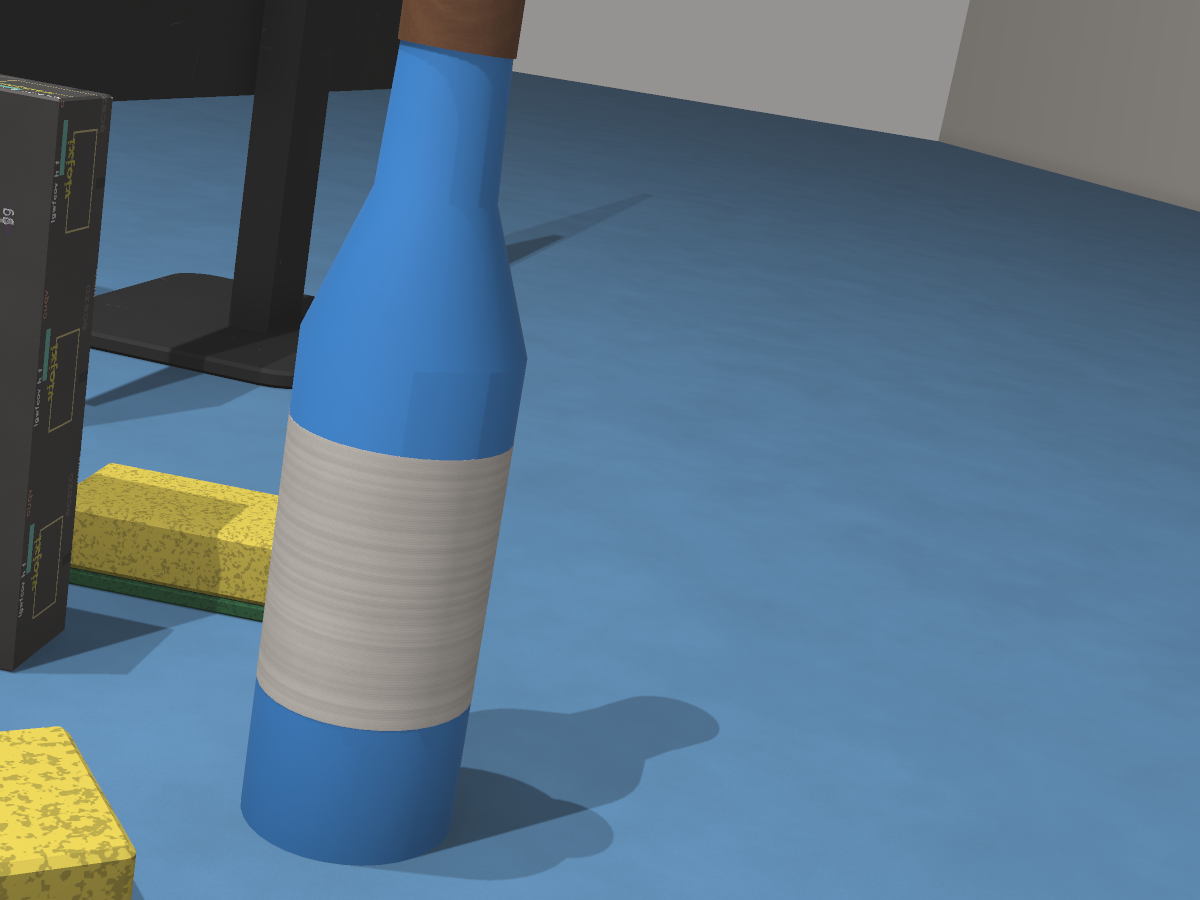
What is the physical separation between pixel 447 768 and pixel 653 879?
0.067 m

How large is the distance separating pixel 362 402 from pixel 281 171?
580 millimetres

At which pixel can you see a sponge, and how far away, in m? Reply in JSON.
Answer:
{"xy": [174, 540], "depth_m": 0.572}

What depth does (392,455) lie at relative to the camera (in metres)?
0.401

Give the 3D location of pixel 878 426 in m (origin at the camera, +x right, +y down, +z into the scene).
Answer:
(0.183, -0.015, 1.059)

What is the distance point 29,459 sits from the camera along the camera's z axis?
48.7 centimetres

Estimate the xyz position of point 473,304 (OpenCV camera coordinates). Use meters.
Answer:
(-0.032, -0.036, 0.402)

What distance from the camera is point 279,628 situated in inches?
16.71

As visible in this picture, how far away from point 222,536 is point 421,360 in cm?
20.3

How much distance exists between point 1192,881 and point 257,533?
334mm

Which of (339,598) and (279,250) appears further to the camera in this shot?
(279,250)

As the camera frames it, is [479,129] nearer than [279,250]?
Yes

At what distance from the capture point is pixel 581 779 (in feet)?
1.649

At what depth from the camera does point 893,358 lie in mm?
1312

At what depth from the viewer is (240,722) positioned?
0.500 meters

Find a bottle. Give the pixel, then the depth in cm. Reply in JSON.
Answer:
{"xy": [395, 470], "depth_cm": 40.2}

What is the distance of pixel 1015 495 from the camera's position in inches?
37.18

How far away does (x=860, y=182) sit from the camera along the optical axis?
3.080 meters

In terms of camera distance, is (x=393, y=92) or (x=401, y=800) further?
(x=401, y=800)
